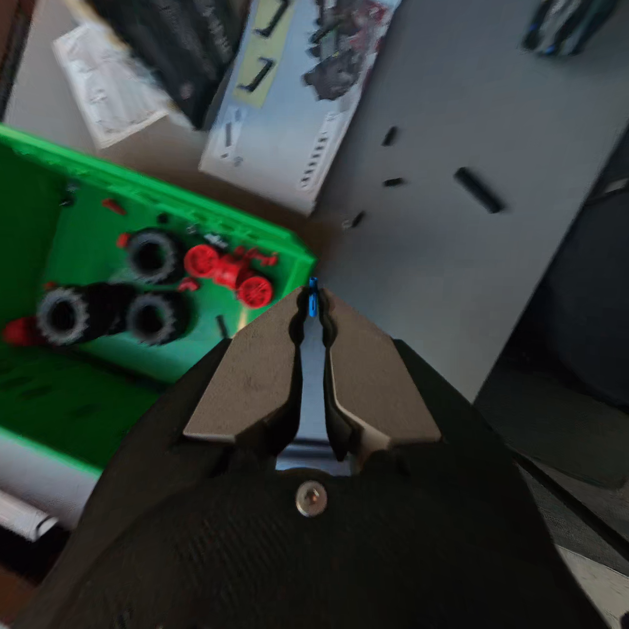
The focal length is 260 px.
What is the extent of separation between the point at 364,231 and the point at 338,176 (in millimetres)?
60

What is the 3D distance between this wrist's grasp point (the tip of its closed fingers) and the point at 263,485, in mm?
112

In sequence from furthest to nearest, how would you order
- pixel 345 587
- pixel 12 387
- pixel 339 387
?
1. pixel 12 387
2. pixel 339 387
3. pixel 345 587

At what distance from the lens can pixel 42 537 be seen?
319 mm

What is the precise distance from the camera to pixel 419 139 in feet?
0.839

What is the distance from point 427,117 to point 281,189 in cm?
15.6

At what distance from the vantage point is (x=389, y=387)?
3.04 inches

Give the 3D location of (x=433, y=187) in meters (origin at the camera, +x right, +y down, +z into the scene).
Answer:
(0.117, -0.124, 0.259)

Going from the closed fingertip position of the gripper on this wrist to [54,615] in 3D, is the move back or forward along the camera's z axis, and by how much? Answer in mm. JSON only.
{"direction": "back", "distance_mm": 113}

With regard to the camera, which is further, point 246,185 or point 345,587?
point 246,185

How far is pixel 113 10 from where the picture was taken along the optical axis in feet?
0.531

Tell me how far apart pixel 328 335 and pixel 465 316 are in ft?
0.724

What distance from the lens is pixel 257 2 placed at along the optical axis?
243mm

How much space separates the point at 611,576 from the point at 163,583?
1.701m

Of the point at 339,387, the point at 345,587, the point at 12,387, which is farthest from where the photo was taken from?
the point at 12,387

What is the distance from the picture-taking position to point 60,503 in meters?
0.318

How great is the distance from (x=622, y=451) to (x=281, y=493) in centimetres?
46.0

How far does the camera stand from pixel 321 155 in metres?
0.253

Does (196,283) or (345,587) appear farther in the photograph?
(196,283)

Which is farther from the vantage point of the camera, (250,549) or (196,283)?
(196,283)

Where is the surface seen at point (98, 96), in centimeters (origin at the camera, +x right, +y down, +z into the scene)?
(-22.4, -22.6, 27.4)

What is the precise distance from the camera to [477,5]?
241 mm

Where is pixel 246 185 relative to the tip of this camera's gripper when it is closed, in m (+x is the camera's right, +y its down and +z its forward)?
(-0.069, -0.116, 0.116)

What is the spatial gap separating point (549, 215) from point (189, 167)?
0.360 meters

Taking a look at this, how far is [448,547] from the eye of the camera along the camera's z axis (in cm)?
4.4

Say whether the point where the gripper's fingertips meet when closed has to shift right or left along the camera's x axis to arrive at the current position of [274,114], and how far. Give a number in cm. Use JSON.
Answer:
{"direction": "left", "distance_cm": 3.9}

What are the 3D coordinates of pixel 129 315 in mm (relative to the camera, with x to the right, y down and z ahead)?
(-182, 1, 260)
